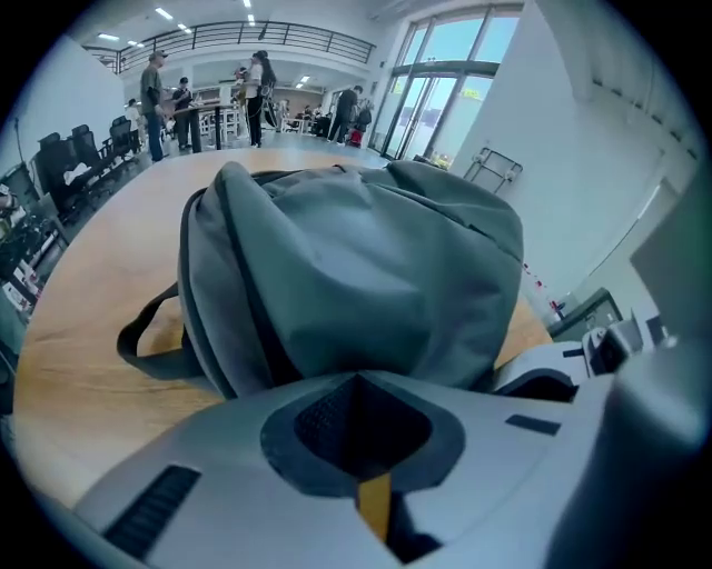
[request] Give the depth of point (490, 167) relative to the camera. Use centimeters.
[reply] I'd say 159 centimeters.
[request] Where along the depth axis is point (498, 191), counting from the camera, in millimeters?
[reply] It's roughly 1588 millimeters from the lens.
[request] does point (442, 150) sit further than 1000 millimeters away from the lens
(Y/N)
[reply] Y.
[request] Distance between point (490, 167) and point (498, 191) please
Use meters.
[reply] It comes to 0.38 meters.
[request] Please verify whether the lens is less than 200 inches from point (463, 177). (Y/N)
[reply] Y.
